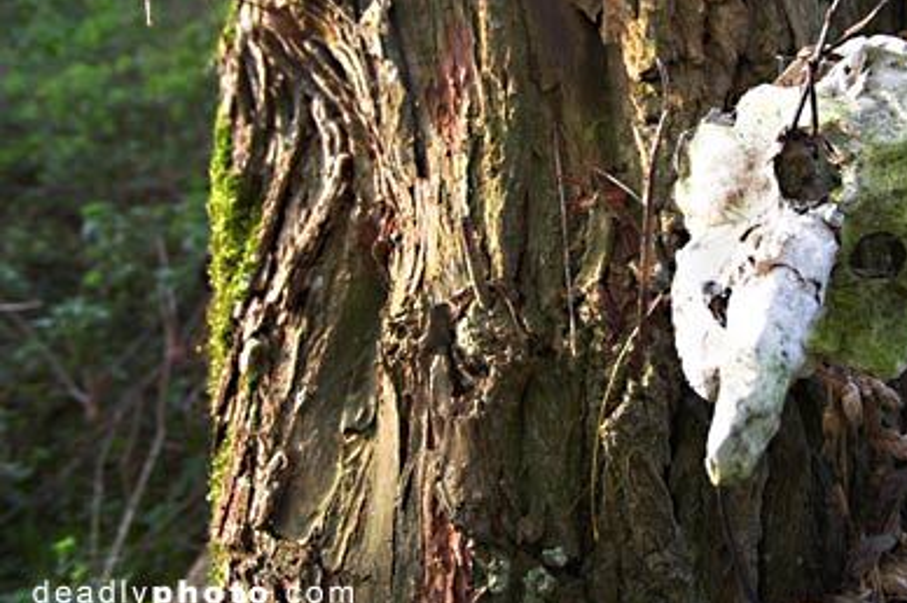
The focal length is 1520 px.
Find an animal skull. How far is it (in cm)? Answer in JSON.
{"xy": [838, 232], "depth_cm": 66.4}
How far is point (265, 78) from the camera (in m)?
0.977
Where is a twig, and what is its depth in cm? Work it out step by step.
Location: (651, 206)
Endpoints: (639, 347), (660, 59)
Size in pixels = sqrt((660 - 639)^2 + (347 - 59)^2) = 289 px
True size ≈ 14.8 cm
Distance = focal length * true size / size in pixels = 1520 * 14.8 / 289 = 77.8 cm
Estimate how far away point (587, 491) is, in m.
0.801
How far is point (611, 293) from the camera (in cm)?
81.1
